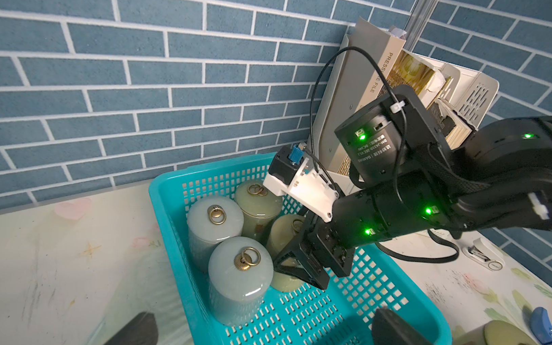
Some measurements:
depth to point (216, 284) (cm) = 25.3
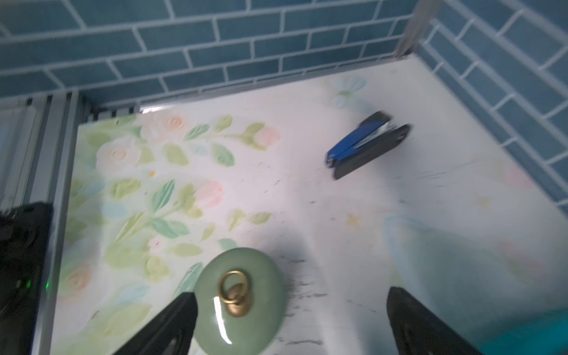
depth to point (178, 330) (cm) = 8.2
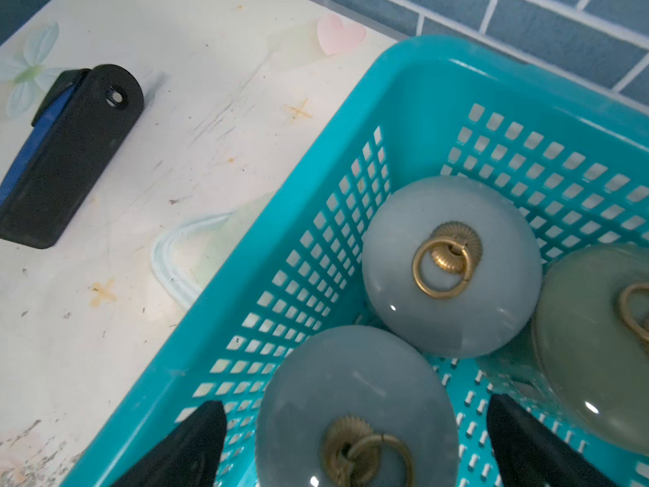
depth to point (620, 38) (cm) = 20.0
